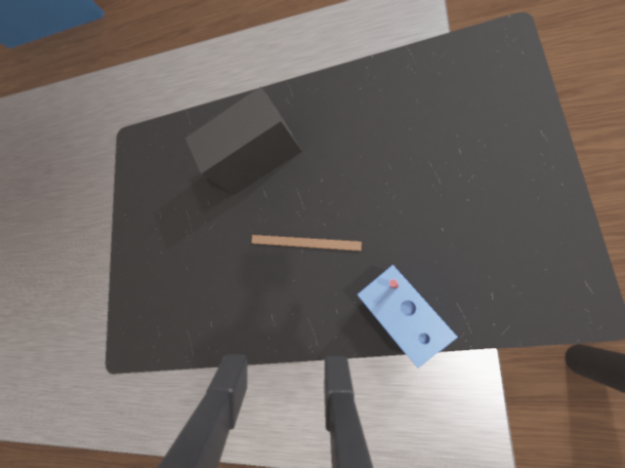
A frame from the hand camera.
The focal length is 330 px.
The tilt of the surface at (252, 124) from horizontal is 0 degrees.
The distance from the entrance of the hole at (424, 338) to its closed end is 0.8 centimetres.
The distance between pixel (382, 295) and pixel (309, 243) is 12.3 centimetres.
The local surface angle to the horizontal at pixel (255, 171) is 90 degrees.
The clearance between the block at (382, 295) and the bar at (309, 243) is 4.1 centimetres.
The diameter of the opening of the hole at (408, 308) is 1.2 centimetres.
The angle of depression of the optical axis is 70 degrees.
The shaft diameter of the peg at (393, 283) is 0.6 centimetres.
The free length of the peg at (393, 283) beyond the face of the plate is 3.3 centimetres.
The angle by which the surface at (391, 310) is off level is 0 degrees.
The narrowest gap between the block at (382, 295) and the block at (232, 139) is 18.1 centimetres.
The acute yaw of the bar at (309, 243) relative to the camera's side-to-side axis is 7 degrees.
